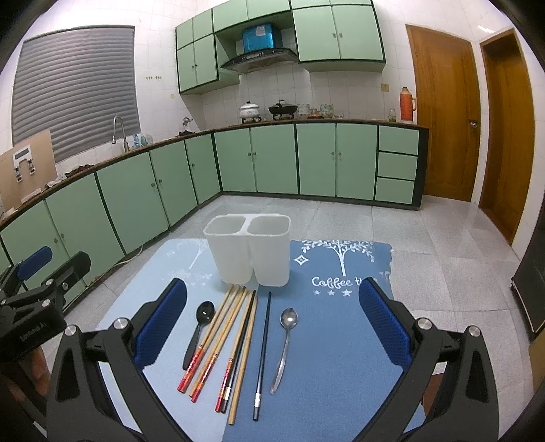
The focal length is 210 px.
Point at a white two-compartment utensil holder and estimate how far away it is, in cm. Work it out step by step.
Position in the image: (245, 244)
Opposite edges: (210, 248), (289, 250)
Apparent size = √((289 − 210)² + (250 − 248)²) = 79 px
Actual size ≈ 14.3 cm
Distance from the camera = focal length × actual size ÷ apparent size = 210 × 14.3 ÷ 79 = 38.0 cm
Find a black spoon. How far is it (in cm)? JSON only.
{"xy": [205, 310], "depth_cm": 33.5}
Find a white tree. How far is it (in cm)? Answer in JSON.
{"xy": [341, 247], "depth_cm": 48.0}
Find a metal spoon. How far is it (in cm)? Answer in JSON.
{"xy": [288, 320], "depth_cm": 31.8}
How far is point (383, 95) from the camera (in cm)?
168.0
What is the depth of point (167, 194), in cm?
162.9
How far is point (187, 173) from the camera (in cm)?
184.0
